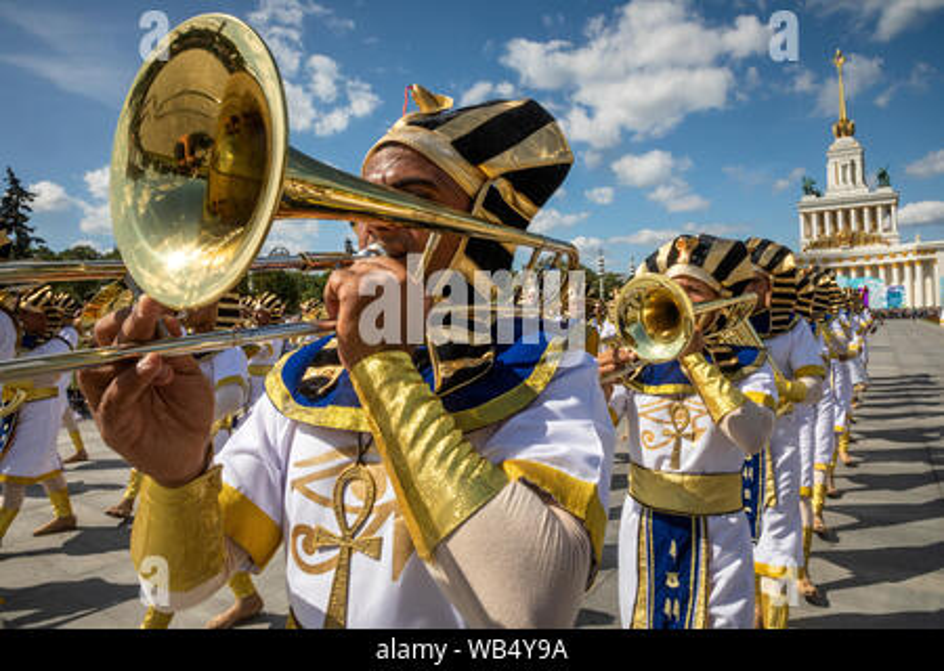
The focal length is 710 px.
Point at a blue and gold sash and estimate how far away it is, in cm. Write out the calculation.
Location: (449, 380)
Opposite edges: (267, 393), (554, 372)
Size in the image = sqrt((554 - 267)**2 + (393 - 372)**2) = 288 px
True size ~ 38.6 cm
Distance from the camera = focal length * true size / size in the image = 710 * 38.6 / 288 = 95.2 cm
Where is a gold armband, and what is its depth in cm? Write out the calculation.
Location: (422, 449)
Opposite edges: (374, 355), (458, 525)
Size in the image = sqrt((458 - 374)**2 + (525 - 355)**2) = 190 px
True size ~ 20.4 cm
Distance from the camera = focal length * true size / size in the image = 710 * 20.4 / 190 = 76.2 cm
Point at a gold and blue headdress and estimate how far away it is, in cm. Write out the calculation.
Location: (487, 162)
Opposite edges: (414, 84), (535, 214)
Size in the image = sqrt((535 - 414)**2 + (214 - 84)**2) = 178 px
True size ~ 26.1 cm
Distance from the camera = focal length * true size / size in the image = 710 * 26.1 / 178 = 104.1 cm
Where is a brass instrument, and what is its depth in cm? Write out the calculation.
Location: (670, 319)
Opposite edges: (609, 338), (756, 300)
Size in the image = sqrt((756 - 609)**2 + (338 - 300)**2) = 152 px
True size ~ 40.3 cm
Distance from the camera = focal length * true size / size in the image = 710 * 40.3 / 152 = 188.2 cm
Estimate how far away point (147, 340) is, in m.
0.831
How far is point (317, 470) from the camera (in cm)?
94.9
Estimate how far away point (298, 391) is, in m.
1.004
